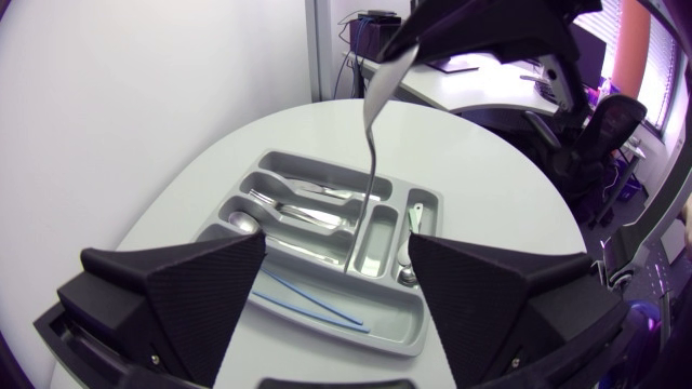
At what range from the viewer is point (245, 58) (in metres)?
0.692

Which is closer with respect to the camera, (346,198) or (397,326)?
(397,326)

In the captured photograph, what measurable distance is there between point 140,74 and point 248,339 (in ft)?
1.787

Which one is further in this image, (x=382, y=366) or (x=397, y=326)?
(x=397, y=326)

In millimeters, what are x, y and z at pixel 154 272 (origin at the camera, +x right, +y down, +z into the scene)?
(-41, 22, 41)

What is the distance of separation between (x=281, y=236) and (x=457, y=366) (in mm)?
369

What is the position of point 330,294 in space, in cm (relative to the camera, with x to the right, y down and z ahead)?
(-0.8, 16.9, 32.1)

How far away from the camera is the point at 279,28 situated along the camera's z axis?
0.799 metres

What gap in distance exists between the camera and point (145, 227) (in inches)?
15.97

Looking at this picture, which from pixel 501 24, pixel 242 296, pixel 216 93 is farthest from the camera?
pixel 216 93

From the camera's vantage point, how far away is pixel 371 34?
3.249ft

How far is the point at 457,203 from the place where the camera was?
1.432 feet

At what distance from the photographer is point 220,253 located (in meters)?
0.069

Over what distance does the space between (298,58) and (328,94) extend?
0.356 meters

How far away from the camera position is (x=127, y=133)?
375mm

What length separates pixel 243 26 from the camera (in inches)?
24.72

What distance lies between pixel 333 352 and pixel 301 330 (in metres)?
0.054

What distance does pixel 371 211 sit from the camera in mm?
378

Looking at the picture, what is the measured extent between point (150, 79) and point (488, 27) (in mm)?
597

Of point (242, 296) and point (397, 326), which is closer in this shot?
point (242, 296)

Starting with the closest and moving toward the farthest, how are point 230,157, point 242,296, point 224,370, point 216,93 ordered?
point 242,296 → point 224,370 → point 230,157 → point 216,93

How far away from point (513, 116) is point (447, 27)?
1.340 m

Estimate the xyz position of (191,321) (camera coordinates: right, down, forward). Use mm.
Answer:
(-40, 40, 51)
